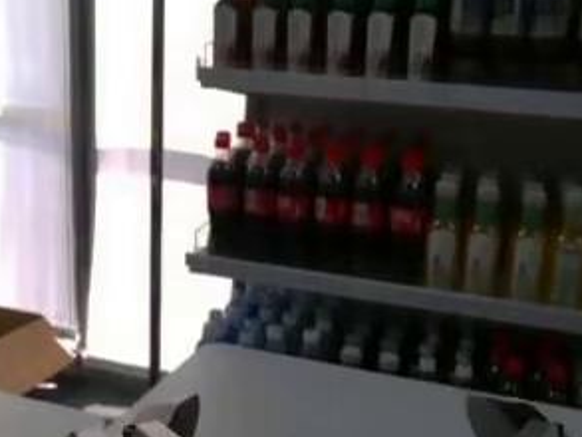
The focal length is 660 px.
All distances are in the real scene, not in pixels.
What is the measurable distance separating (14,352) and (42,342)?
10.5 cm

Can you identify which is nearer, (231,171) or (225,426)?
(225,426)

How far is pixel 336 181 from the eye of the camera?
1.189 meters

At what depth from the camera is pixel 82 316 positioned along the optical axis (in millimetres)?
2184

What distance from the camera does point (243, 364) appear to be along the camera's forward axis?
0.674 metres

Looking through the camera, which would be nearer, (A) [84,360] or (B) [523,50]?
(B) [523,50]

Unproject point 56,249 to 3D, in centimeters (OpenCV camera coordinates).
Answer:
(-77.4, 10.3, 216.3)

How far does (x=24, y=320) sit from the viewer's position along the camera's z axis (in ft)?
7.144

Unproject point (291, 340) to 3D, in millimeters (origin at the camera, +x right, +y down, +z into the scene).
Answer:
(0, 242, 1291)

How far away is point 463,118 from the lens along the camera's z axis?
1423mm

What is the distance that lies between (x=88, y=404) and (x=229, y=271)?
112.5 cm

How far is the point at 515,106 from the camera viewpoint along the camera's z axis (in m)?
1.081

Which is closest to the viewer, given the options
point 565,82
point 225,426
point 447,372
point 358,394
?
point 225,426

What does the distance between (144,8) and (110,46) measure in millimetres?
159

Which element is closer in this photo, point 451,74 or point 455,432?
point 455,432

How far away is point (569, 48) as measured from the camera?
3.575ft

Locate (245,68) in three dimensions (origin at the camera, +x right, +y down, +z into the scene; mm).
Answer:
(-86, -280, 1245)

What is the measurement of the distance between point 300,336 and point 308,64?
0.518 m

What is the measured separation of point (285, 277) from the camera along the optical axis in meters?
1.226

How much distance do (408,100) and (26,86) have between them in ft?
4.599

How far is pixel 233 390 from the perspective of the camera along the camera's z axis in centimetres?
62.3

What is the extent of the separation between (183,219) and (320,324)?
30.20 inches

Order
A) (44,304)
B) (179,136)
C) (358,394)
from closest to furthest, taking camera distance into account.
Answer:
(358,394) → (179,136) → (44,304)
